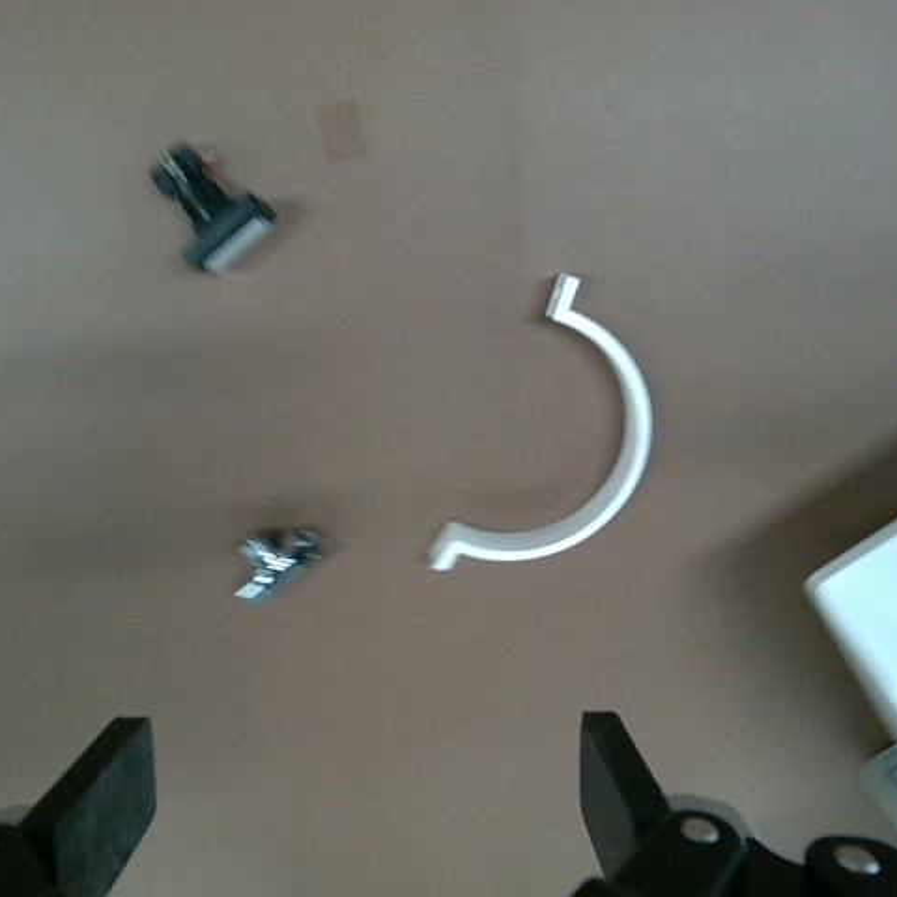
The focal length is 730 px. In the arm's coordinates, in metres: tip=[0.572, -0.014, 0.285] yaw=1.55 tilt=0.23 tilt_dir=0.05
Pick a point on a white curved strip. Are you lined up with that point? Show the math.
White curved strip: pixel (458, 541)
Going straight down, the gripper lands at: (391, 409)
Offset right in the picture ≈ 0.041 m
Offset up in the picture ≈ -0.082 m
Picture right, in the arm's axes = (cos(yaw), sin(yaw)) = (cos(1.55), sin(1.55)) = (0.021, 1.000)
Picture up, in the arm's axes = (-sin(yaw), cos(yaw)) = (-1.000, 0.021)
Move = offset right * picture right + offset up * picture up = 0.041 * (0.021, 1.000) + (-0.082) * (-1.000, 0.021) = (0.083, 0.039) m
Goal = tip + move = (0.572, -0.014) + (0.083, 0.039) = (0.655, 0.025) m
Length of the move = sqrt(0.083^2 + 0.039^2) = 0.092 m
Lined up (within 0.02 m)? 0.092 >= 0.02, so no
